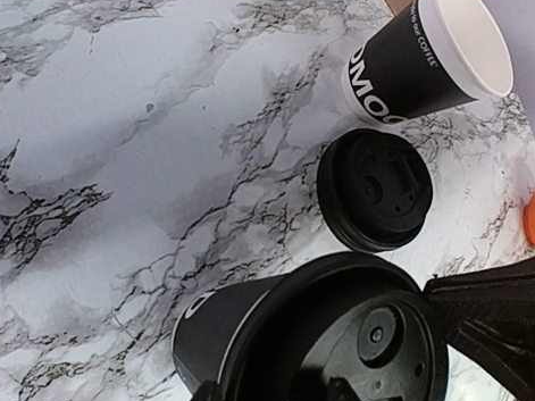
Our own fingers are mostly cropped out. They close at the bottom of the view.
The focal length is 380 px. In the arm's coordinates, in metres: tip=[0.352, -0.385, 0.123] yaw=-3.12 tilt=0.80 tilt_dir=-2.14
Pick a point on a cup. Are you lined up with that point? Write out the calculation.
Cup: pixel (441, 57)
Spot straight below the gripper: (274, 395)
Error right in the image ≈ 0.126 m
Error up in the image ≈ 0.153 m
Image right, in the arm's axes = (cos(yaw), sin(yaw)) = (cos(-3.12), sin(-3.12)) = (-1.000, -0.022)
Image up, in the arm's axes = (-sin(yaw), cos(yaw)) = (0.022, -1.000)
Move = error right · image right + error up · image up = 0.126 · (-1.000, -0.022) + 0.153 · (0.022, -1.000) = (-0.123, -0.156) m
Target = tip + move = (0.352, -0.385) + (-0.123, -0.156) = (0.229, -0.541) m
Length of the move = √((-0.123)² + (-0.156)²) = 0.199 m
Lined up (within 0.02 m)? 0.199 ≥ 0.02, so no
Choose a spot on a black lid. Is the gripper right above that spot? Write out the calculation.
Black lid: pixel (373, 177)
Spot straight below the gripper: (274, 395)
Error right in the image ≈ 0.126 m
Error up in the image ≈ 0.095 m
Image right, in the arm's axes = (cos(yaw), sin(yaw)) = (cos(-3.12), sin(-3.12)) = (-1.000, -0.022)
Image up, in the arm's axes = (-sin(yaw), cos(yaw)) = (0.022, -1.000)
Move = error right · image right + error up · image up = 0.126 · (-1.000, -0.022) + 0.095 · (0.022, -1.000) = (-0.124, -0.098) m
Target = tip + move = (0.352, -0.385) + (-0.124, -0.098) = (0.228, -0.483) m
Length of the move = √((-0.124)² + (-0.098)²) = 0.158 m
Lined up (within 0.02 m)? 0.158 ≥ 0.02, so no
